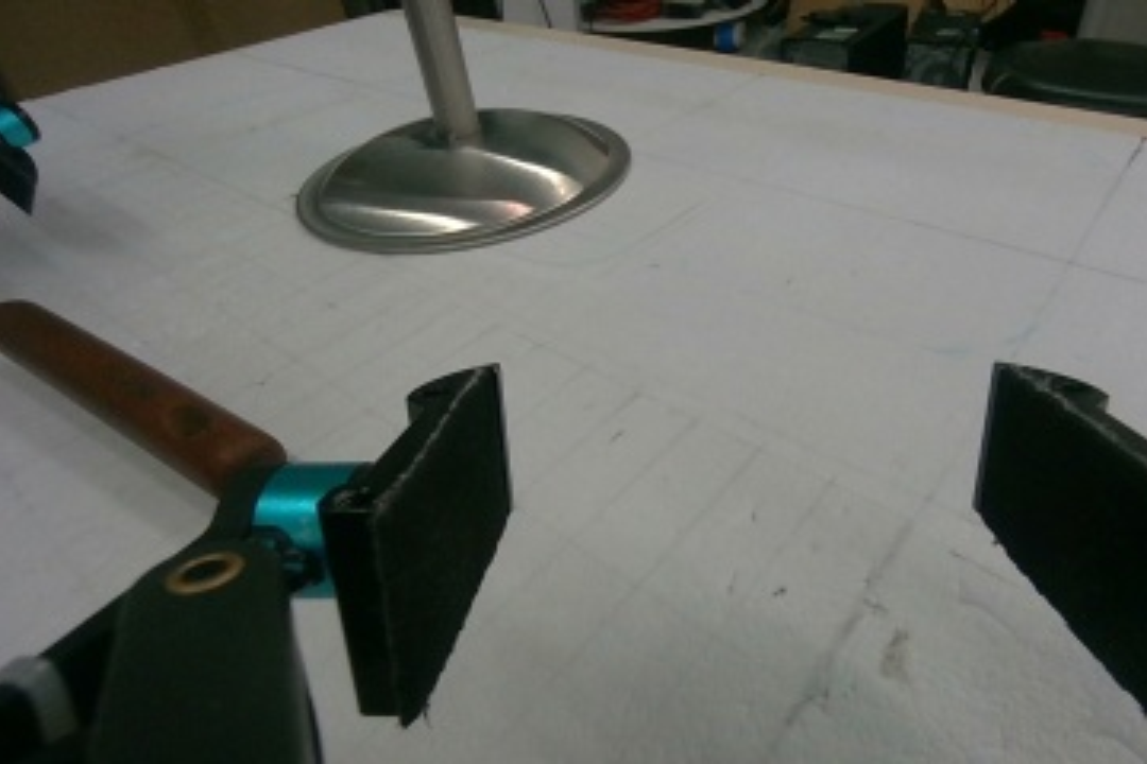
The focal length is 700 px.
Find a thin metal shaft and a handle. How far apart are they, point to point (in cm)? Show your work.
Thin metal shaft: at (454, 116), depth ≈ 29.5 cm
Handle: at (195, 437), depth ≈ 16.3 cm
Gap across the image ≈ 12.9 cm
Depth gap = 29.5 - 16.3 = 13.2 cm
Straight-line distance = sqrt(gap across the image^2 + depth gap^2) = sqrt(12.9^2 + 13.2^2) = 18.5 cm
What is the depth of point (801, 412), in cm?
18.3
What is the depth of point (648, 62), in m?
0.440
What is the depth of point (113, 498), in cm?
17.3
